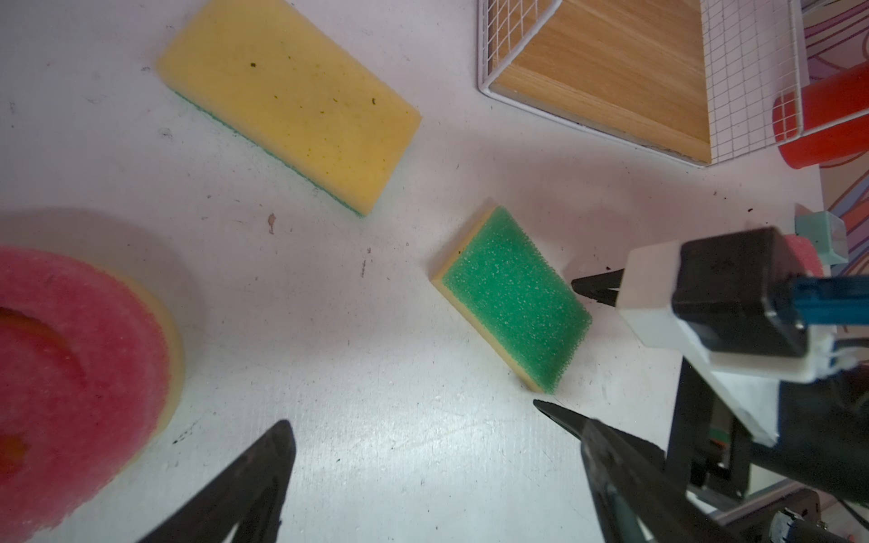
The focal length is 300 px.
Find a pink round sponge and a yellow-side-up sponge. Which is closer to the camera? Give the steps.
Pink round sponge: at (79, 376), depth ≈ 10.9 cm
Yellow-side-up sponge: at (291, 103), depth ≈ 16.0 cm
Depths: 10.9 < 16.0
Closer: pink round sponge
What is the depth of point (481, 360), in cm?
21.3
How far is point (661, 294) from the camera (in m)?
0.118
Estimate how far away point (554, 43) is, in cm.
25.2
